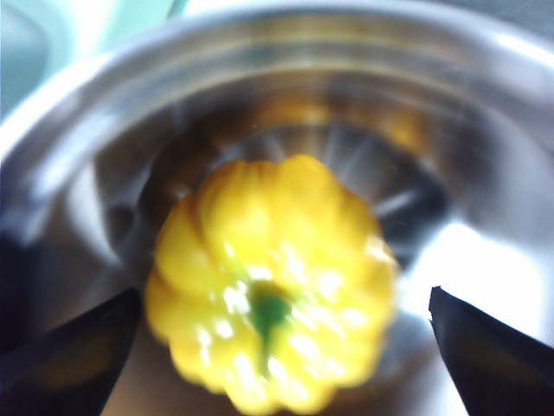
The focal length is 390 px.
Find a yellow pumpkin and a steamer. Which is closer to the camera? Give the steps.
Yellow pumpkin: pixel (273, 277), depth ≈ 11.6 cm
Steamer: pixel (260, 35), depth ≈ 14.7 cm
Depths: 11.6 < 14.7
Closer to the camera: yellow pumpkin
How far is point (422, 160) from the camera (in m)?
0.200
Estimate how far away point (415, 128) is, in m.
0.191
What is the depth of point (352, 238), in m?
0.116
